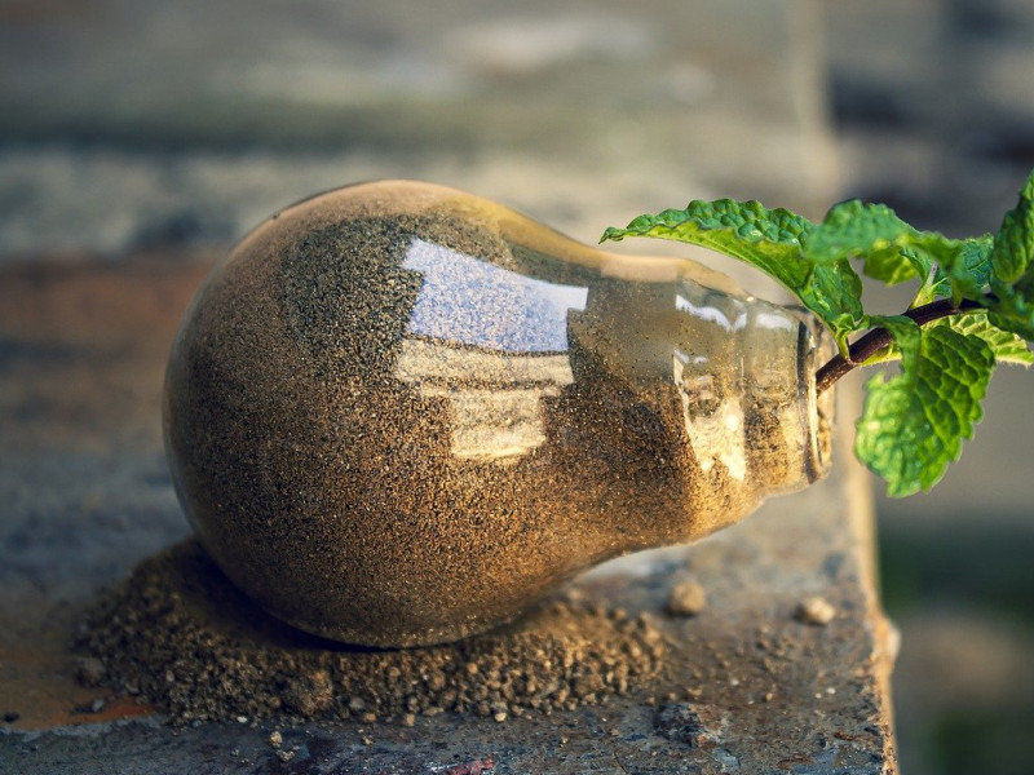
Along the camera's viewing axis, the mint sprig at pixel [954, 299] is 26.9 cm out.
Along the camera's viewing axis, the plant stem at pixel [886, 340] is 27.7 cm out.
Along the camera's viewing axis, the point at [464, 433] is 26.9 cm out.
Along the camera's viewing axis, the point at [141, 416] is 38.2 cm out.
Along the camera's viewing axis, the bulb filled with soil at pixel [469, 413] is 26.9 cm out.
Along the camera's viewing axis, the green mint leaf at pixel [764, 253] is 27.6 cm out.
